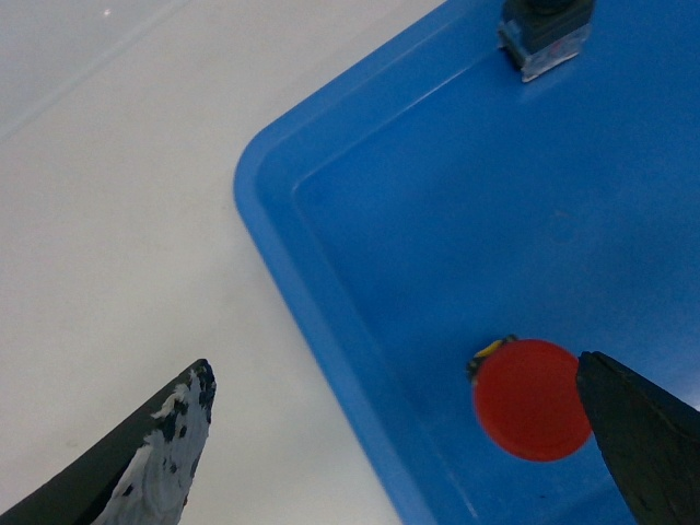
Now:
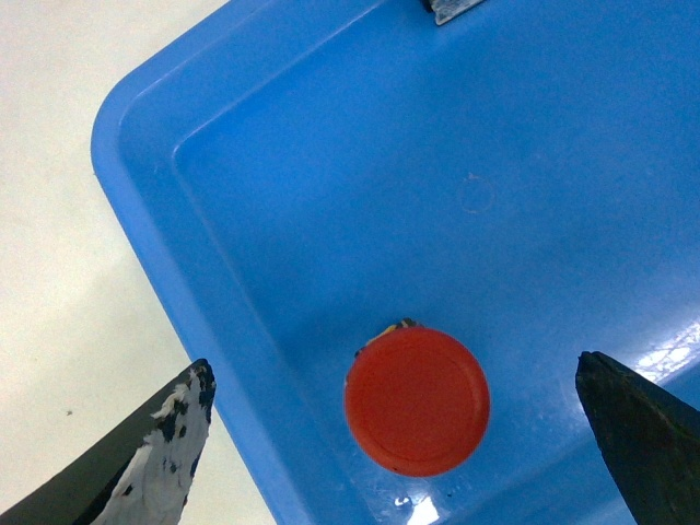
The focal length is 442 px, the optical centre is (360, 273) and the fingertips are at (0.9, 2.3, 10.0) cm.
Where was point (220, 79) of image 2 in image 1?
[336, 130]
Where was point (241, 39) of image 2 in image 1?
[358, 97]
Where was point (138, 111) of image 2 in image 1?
[271, 158]
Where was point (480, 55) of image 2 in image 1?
[562, 108]
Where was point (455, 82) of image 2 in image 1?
[540, 132]
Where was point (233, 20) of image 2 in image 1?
[353, 83]
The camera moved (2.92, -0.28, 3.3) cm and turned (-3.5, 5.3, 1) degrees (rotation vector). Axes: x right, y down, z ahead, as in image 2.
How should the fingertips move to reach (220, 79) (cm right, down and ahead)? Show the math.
Match in image 1: (336, 130)
Lens distortion: small
Corrected for the turn = (336, 130) rotated by (3.5, -5.3, -1) degrees = (291, 99)
Disparity in x = 291 − 220 = 71 px
Pixels from centre = 291 − 360 = -69 px
Depth = (focal length × move right − pixels from centre × move ahead) ÷ disparity = (442 × 2.92 − (-69) × 3.3) ÷ 71 = (1290.64 − (-227.7)) ÷ 71 = 1518.34 ÷ 71 = 21.4 cm
Right of the camera ≈ -6.9 cm
Down from the camera ≈ -9.5 cm
From the fingertips = (right, down, depth) − fingertips = (-6.9, -9.5, 21.4) − (0.9, 2.3, 10.0) = (-7.8, -11.8, 11.4) cm
Is that point where the fingertips would close? no
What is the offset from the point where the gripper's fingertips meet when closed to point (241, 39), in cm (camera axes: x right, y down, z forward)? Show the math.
Match in image 1: (358, 97)
Lens distortion: small
Corrected for the turn = (358, 97) rotated by (3.5, -5.3, -1) degrees = (313, 64)
Disparity in x = 313 − 241 = 72 px
Pixels from centre = 313 − 360 = -47 px
Depth = (focal length × move right − pixels from centre × move ahead) ÷ disparity = (442 × 2.92 − (-47) × 3.3) ÷ 72 = (1290.64 − (-155.1)) ÷ 72 = 1445.74 ÷ 72 = 20.1 cm
Right of the camera ≈ -5.5 cm
Down from the camera ≈ -10.8 cm
From the fingertips = (right, down, depth) − fingertips = (-5.5, -10.8, 20.1) − (0.9, 2.3, 10.0) = (-6.4, -13.1, 10.1) cm
Is that point where the fingertips would close? no
